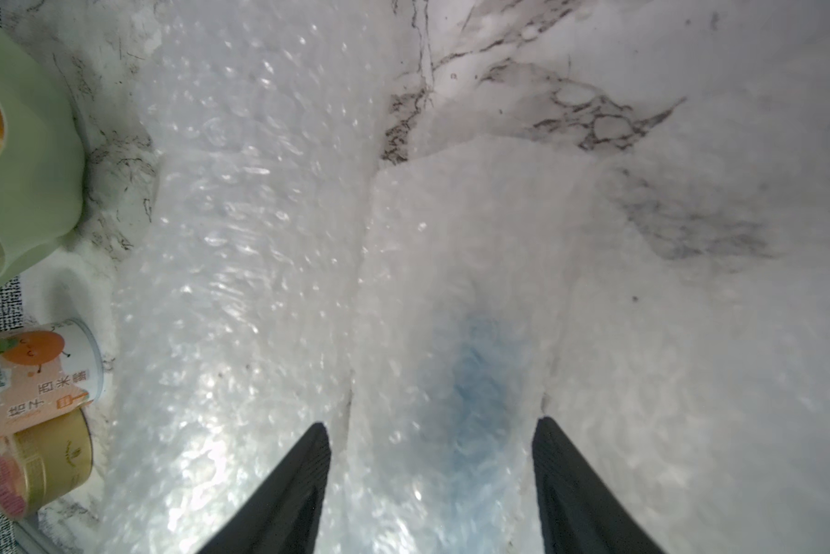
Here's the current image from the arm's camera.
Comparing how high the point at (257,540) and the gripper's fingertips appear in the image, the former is lower.
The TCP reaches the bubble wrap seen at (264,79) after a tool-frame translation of 0.050 meters left, 0.094 meters up and 0.050 meters forward.
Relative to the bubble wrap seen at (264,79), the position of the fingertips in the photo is lower.
